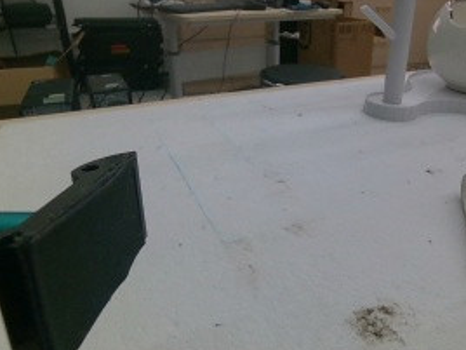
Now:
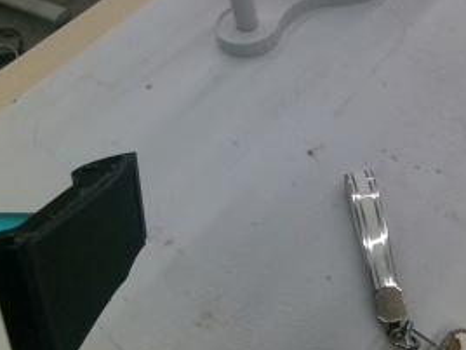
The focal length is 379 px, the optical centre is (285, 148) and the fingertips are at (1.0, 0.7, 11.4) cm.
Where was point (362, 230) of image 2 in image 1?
out of view
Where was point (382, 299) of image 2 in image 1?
out of view
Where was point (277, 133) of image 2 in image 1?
[400, 156]
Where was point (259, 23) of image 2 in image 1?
[402, 102]
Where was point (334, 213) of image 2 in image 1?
[446, 206]
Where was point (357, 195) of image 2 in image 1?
out of view
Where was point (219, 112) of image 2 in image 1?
[352, 136]
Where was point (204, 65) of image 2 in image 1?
[347, 115]
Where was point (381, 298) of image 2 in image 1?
out of view
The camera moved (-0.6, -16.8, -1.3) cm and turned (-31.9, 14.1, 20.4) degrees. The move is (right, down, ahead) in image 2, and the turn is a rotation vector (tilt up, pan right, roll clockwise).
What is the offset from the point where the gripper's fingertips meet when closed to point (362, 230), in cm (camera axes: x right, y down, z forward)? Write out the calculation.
In image 1: out of view, so can't triangulate
Depth by eye ≈ 22.8 cm
Right of the camera = (x - centre x) · depth / focal length = (362 - 285) · 22.8 / 379 = 4.6 cm
Down from the camera = (y - centre y) · depth / focal length = (230 - 148) · 22.8 / 379 = 4.9 cm
Offset = (right, down, depth) - fingertips = (4.6, 4.9, 22.8) - (1.0, 0.7, 11.4) = (3.6, 4.2, 11.4) cm
Between the fingers? no
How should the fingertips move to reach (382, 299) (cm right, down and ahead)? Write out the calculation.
In image 1: out of view, so can't triangulate
Depth by eye ≈ 20.9 cm
Right of the camera = (x - centre x) · depth / focal length = (382 - 285) · 20.9 / 379 = 5.3 cm
Down from the camera = (y - centre y) · depth / focal length = (299 - 148) · 20.9 / 379 = 8.3 cm
Offset = (right, down, depth) - fingertips = (5.3, 8.3, 20.9) - (1.0, 0.7, 11.4) = (4.3, 7.6, 9.5) cm
Between the fingers? no
